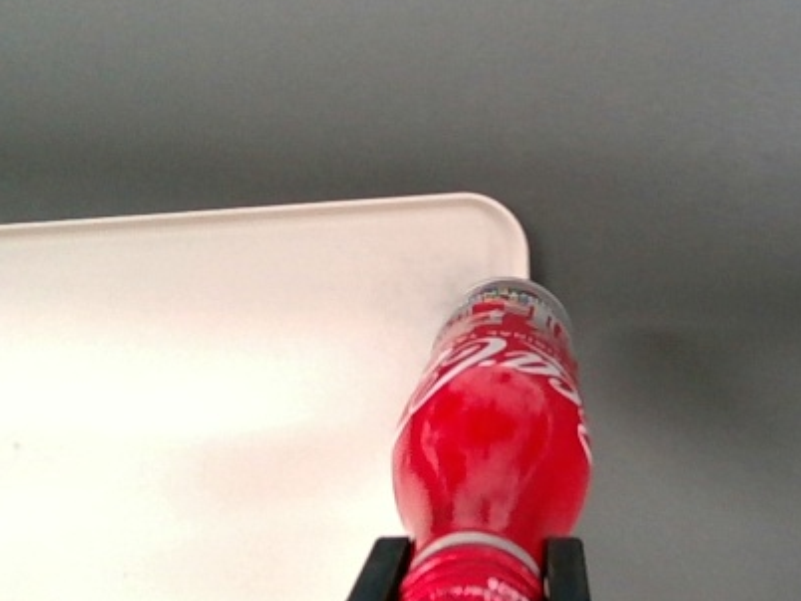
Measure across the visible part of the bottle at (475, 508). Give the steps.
Actual size ≈ 4.2 cm
Edge pixels: (398, 507), (581, 511)
Size in the image = √((581 - 398)² + (511 - 507)²) = 183 px
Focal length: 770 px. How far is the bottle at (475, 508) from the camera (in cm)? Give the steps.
Depth = focal length · actual size / size in the image = 770 · 4.2 / 183 = 17.7 cm
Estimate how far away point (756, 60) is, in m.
0.413
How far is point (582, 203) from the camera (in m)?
0.420
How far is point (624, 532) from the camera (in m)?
0.415
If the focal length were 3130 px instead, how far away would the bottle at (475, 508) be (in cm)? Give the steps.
Depth = focal length · actual size / size in the image = 3130 · 4.2 / 183 = 71.8 cm
